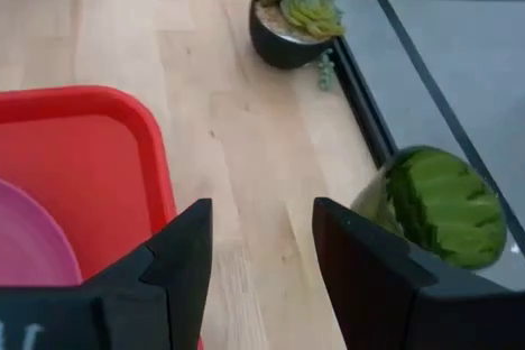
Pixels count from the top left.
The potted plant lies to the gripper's right.
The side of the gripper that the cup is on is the right.
